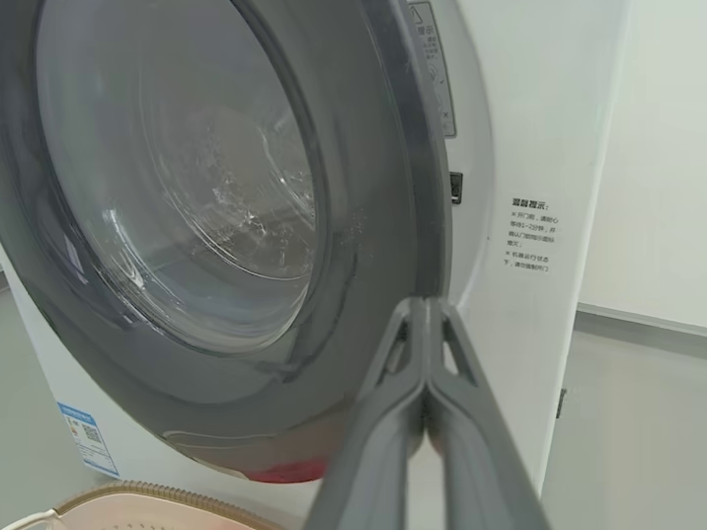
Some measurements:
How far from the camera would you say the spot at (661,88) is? About 0.681 meters
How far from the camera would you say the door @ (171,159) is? About 0.423 meters
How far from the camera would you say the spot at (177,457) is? About 0.546 meters
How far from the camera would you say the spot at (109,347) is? About 0.445 meters
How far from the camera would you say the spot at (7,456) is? About 0.713 meters
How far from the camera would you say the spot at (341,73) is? About 0.229 meters
